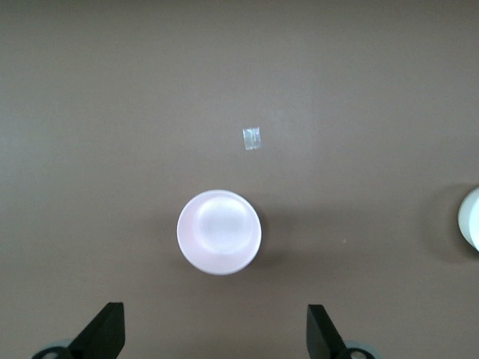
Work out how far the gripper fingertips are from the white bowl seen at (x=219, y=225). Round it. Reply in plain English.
About 31 centimetres.
